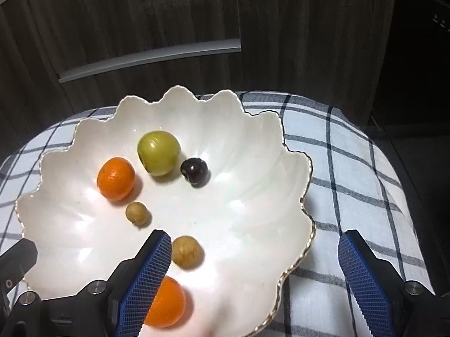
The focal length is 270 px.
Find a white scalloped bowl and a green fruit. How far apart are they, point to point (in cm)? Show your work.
White scalloped bowl: at (250, 221), depth ≈ 23.5 cm
Green fruit: at (158, 148), depth ≈ 25.7 cm
Gap in the image plane ≈ 11.4 cm
Depth gap = 25.7 - 23.5 = 2.2 cm
Straight-line distance = √(gap in the image plane² + depth gap²) = √(11.4² + 2.2²) = 11.6 cm
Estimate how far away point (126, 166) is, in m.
0.249
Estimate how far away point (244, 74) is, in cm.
72.2
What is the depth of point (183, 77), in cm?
71.2
